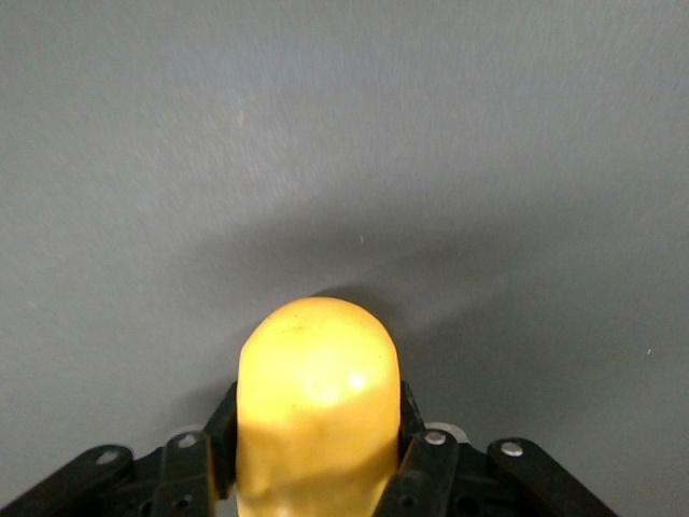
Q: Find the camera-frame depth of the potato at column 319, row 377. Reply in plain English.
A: 12.2 centimeters from the camera.
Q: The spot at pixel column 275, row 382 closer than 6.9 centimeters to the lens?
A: No
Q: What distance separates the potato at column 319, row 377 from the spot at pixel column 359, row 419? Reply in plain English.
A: Looks like 1.7 centimeters.
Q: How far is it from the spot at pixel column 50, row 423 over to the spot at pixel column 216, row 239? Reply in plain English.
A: Estimated: 9.5 centimeters.
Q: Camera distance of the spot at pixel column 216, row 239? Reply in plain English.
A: About 15.1 centimeters.
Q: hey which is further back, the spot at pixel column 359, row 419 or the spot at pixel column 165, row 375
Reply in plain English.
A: It would be the spot at pixel column 165, row 375.
